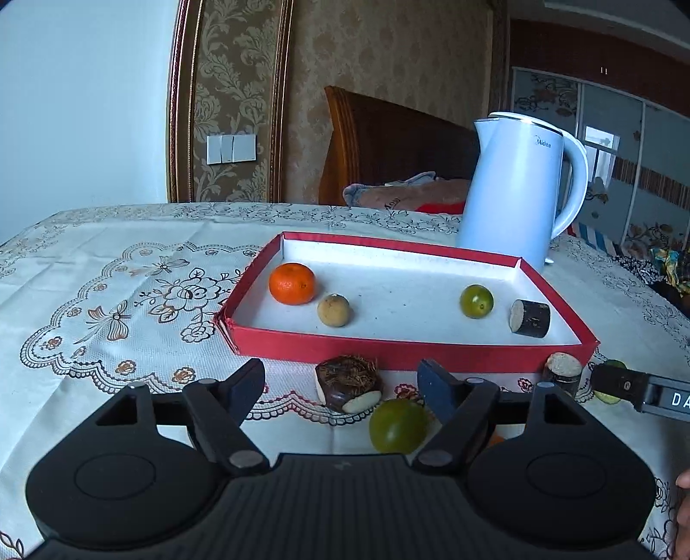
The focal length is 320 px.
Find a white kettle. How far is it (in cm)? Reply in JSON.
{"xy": [509, 216], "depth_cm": 40.1}
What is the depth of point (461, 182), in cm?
164.0
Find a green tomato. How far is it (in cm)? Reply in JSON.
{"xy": [399, 421], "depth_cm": 16.2}
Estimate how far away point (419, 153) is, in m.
1.569
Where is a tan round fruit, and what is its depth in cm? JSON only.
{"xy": [334, 308], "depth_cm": 26.8}
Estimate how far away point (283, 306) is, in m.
0.301
